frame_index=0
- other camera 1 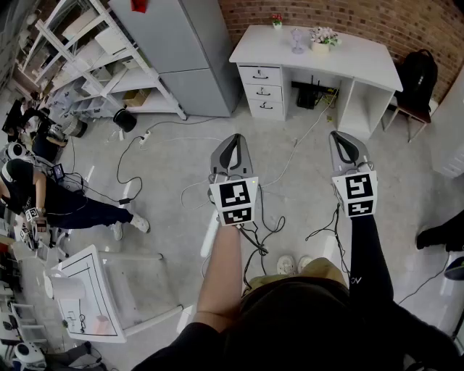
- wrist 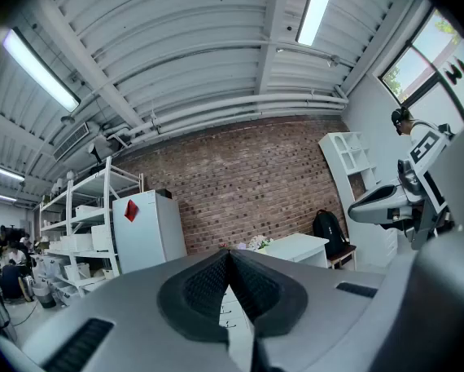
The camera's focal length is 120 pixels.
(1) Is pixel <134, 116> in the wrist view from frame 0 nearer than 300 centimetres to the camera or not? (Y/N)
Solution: Y
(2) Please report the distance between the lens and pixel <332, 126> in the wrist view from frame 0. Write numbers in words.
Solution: one hundred ninety-two centimetres
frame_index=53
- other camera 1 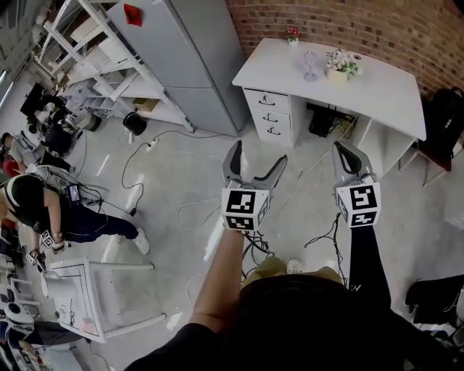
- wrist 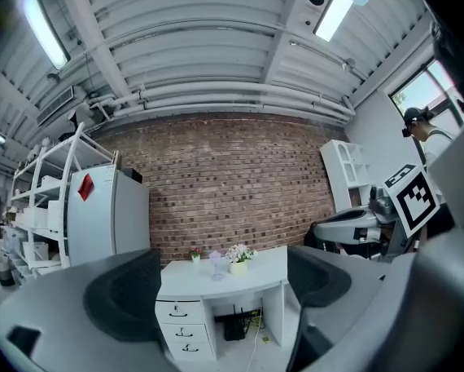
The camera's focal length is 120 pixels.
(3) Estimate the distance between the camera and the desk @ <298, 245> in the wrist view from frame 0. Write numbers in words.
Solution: one hundred three centimetres
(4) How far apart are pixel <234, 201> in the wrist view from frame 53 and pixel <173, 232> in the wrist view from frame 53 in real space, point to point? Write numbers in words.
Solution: sixty-nine centimetres
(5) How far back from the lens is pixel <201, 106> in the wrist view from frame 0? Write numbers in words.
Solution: one hundred thirty-nine centimetres
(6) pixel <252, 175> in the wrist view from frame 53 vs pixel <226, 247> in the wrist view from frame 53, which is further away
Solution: pixel <252, 175> in the wrist view from frame 53
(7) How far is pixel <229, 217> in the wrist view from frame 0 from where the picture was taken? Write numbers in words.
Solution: one hundred forty-seven centimetres
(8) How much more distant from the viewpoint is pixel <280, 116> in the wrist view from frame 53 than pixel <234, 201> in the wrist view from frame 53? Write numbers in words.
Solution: forty-four centimetres
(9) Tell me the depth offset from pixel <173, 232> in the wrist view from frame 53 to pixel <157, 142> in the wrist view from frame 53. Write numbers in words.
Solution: twenty-five centimetres
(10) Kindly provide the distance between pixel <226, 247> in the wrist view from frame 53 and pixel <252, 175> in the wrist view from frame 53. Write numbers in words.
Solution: eighty-three centimetres
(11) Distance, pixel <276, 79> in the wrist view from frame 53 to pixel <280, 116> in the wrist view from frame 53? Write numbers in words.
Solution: fifty-seven centimetres
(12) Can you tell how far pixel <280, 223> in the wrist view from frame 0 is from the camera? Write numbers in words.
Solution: one hundred forty-eight centimetres
